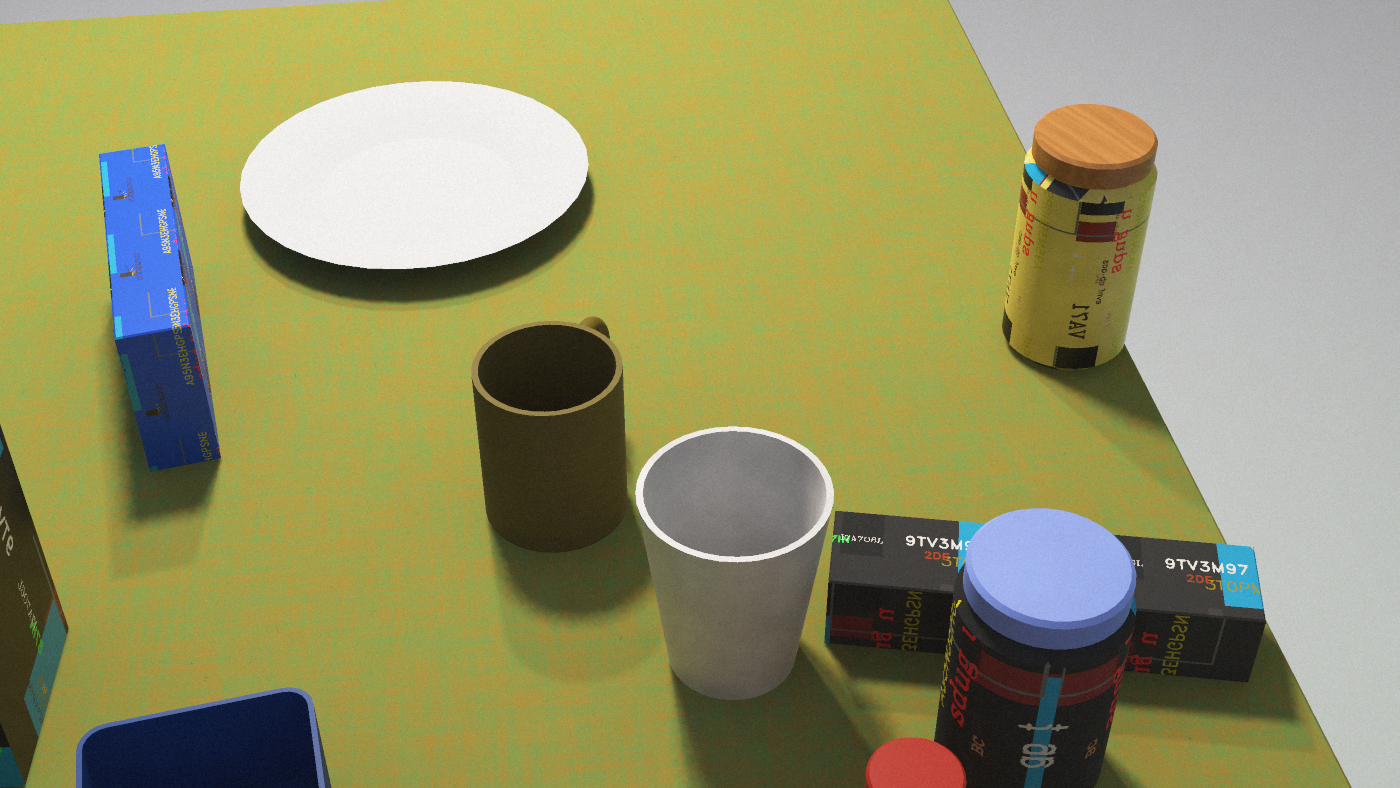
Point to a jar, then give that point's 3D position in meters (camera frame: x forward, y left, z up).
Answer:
(1079, 235), at (0.887, -0.191, 0.080)

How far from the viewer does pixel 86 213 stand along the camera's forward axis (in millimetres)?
1065

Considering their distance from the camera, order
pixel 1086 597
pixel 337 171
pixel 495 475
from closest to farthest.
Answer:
pixel 1086 597, pixel 495 475, pixel 337 171

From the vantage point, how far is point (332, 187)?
1.080 m

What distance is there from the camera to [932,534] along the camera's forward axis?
2.610 feet

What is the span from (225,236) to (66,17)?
2000 millimetres

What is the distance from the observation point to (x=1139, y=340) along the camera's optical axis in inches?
86.16

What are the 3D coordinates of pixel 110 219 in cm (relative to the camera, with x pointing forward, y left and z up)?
(90.9, 30.4, 9.0)

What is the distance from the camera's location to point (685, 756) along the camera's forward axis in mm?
750

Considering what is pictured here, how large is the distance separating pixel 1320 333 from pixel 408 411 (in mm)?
1579

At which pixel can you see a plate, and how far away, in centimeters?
(414,175), 109.0 centimeters

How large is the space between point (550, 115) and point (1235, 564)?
535 millimetres

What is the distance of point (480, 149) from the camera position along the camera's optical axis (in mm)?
1113

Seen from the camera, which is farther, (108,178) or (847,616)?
(108,178)

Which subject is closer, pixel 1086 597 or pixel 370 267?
pixel 1086 597

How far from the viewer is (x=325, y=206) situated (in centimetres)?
106.4

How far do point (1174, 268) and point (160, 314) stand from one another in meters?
1.708

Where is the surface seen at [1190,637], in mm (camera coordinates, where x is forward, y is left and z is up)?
(767, -213, -106)

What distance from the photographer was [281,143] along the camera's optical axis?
3.593 feet
